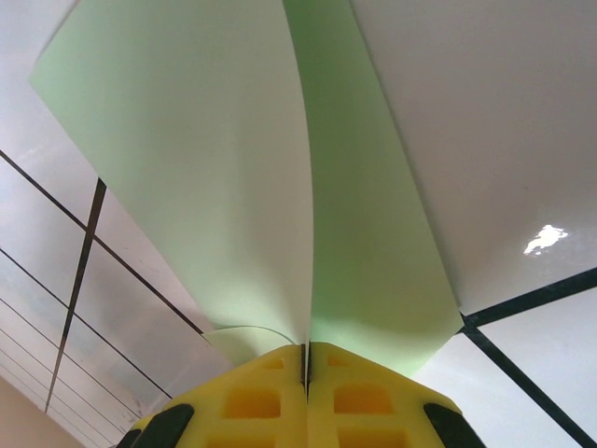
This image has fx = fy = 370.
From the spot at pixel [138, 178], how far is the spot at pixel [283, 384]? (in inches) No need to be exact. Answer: 3 inches
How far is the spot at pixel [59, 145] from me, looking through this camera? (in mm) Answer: 124 millimeters
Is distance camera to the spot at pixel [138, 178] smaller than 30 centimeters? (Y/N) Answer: Y
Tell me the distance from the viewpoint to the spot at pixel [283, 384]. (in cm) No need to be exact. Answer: 7 centimeters
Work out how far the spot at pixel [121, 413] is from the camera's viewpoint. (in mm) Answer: 320 millimeters
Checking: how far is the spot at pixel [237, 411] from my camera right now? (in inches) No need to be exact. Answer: 3 inches
